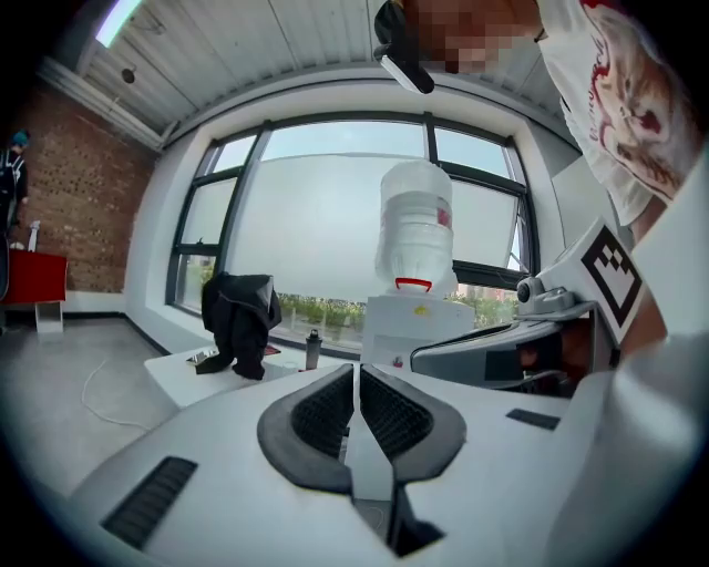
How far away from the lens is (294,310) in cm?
121.8

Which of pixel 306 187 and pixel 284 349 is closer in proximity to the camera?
pixel 284 349

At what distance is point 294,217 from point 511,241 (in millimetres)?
1796

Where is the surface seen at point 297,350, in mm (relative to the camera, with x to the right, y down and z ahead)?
(-411, 478, 1083)

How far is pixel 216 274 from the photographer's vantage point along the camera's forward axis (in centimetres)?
123.3

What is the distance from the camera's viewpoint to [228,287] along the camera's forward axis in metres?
0.70

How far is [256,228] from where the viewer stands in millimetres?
1313

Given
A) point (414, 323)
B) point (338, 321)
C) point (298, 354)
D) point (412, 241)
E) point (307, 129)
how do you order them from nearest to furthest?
point (414, 323) < point (412, 241) < point (298, 354) < point (338, 321) < point (307, 129)

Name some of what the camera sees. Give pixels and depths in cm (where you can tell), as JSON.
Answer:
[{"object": "brick wall", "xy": [78, 223]}, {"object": "black jacket", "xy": [238, 322], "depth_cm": 60.7}, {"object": "small dark bottle", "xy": [312, 347], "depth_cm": 85.1}]

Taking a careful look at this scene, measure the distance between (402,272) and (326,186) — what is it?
3.759 ft

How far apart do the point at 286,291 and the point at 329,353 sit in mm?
565

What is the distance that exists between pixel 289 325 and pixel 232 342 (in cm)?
64.3

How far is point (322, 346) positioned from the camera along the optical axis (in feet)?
3.66

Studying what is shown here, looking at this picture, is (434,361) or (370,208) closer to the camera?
(434,361)

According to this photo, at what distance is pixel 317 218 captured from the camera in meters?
1.24

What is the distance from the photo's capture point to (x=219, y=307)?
656 millimetres

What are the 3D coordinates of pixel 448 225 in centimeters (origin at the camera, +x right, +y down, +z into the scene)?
(29.8, -18.5, 49.0)

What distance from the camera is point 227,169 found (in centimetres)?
137.4
